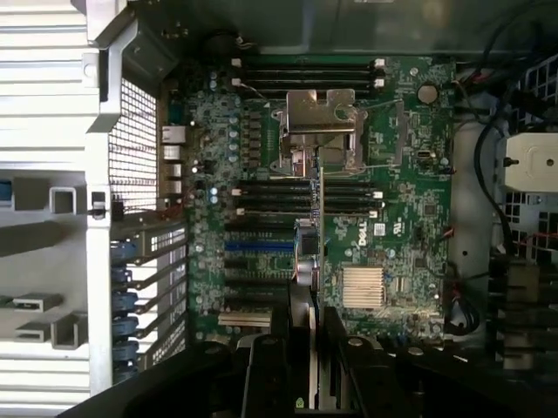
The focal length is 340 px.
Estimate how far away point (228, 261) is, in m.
0.380
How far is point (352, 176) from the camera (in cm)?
36.6
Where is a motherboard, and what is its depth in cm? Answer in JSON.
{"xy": [384, 174], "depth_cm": 36.5}
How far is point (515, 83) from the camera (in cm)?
31.2
